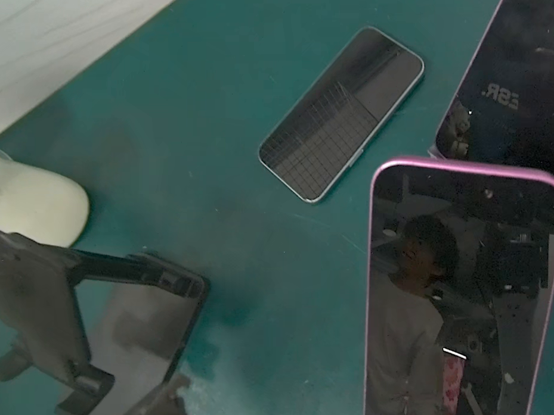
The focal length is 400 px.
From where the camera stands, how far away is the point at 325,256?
310mm

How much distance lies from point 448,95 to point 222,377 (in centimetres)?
26.7

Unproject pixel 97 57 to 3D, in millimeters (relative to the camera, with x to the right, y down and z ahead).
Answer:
(-173, -145, 455)

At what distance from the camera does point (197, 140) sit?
14.98 inches

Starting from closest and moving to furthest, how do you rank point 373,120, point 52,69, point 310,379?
point 310,379
point 373,120
point 52,69

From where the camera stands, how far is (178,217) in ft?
1.199

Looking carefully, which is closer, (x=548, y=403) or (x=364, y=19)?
(x=548, y=403)

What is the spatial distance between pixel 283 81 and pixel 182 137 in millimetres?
102

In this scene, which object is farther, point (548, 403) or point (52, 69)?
point (52, 69)

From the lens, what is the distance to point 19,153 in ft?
1.457

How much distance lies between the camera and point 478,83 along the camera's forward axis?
0.200 m

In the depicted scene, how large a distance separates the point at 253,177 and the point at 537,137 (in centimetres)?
22.5

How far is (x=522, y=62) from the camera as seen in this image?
0.585 ft

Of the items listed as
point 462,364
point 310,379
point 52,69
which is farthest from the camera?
point 52,69

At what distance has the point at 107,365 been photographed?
344 mm

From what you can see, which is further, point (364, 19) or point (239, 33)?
point (239, 33)

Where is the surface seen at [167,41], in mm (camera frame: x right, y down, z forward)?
(-103, -156, 428)

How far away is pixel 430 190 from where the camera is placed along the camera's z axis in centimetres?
14.0

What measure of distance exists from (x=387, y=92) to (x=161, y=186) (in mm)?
208

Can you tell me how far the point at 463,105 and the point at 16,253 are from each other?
9.57 inches

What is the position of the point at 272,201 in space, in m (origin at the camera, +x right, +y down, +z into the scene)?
(0.000, -0.006, 0.339)

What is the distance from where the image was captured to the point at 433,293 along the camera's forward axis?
155mm

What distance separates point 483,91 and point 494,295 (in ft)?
0.369
